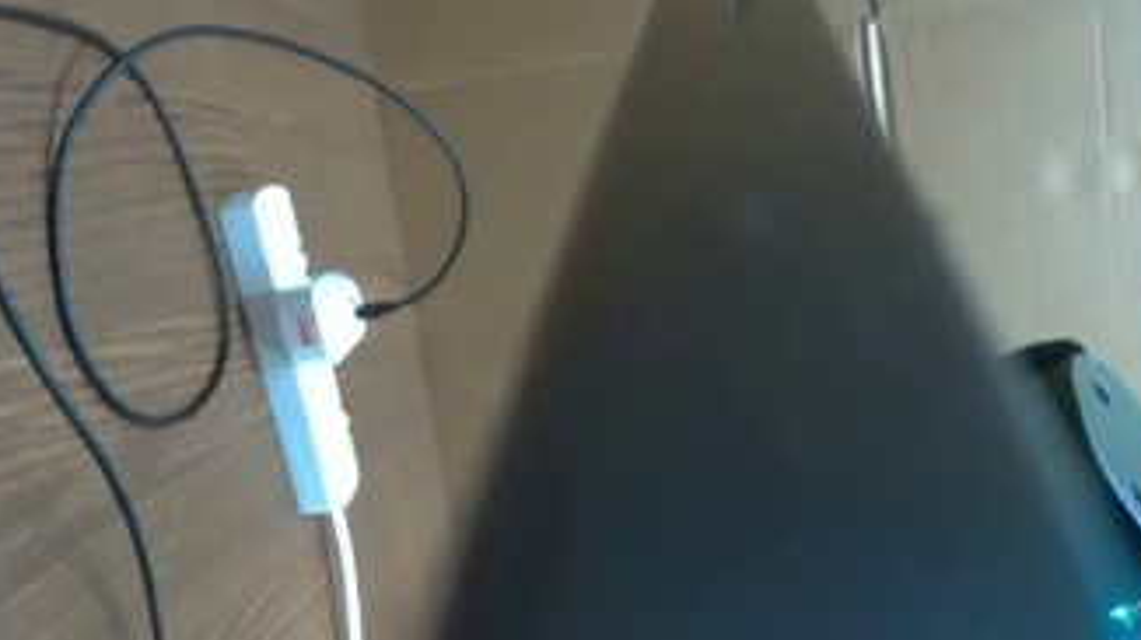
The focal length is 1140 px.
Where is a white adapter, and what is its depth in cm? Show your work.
Position in the image: (302, 323)
Opposite edges: (268, 186), (355, 492)
Apparent span = sqrt((355 - 268)^2 + (492 - 186)^2) = 318 px
True span: about 20.4 cm
Distance from the camera = focal length * true span / apparent span = 1140 * 20.4 / 318 = 73.1 cm
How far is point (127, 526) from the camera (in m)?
0.53
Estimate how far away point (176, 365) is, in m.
0.59
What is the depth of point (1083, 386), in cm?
22.7
